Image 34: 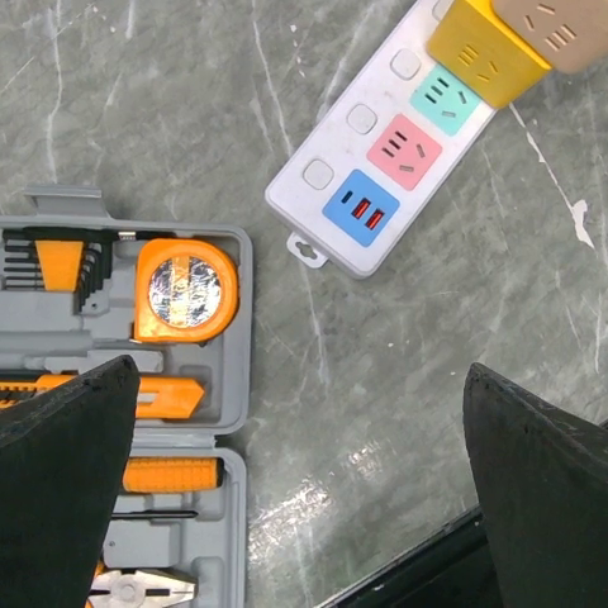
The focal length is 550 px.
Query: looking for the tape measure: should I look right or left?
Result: Left
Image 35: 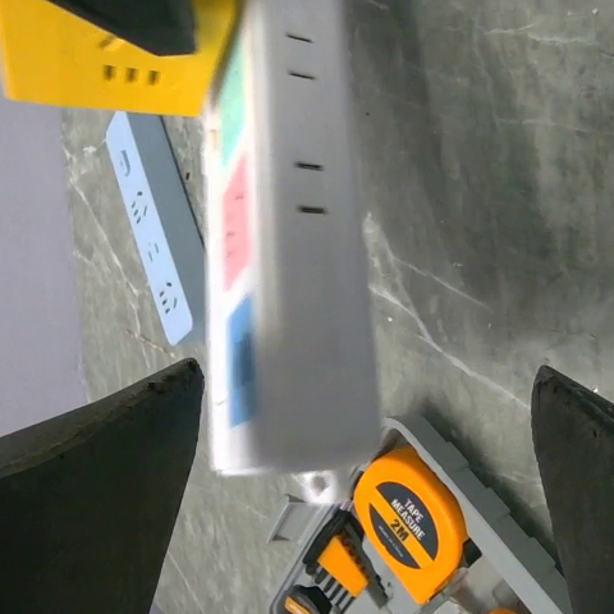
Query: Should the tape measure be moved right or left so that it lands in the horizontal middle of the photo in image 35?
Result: Left
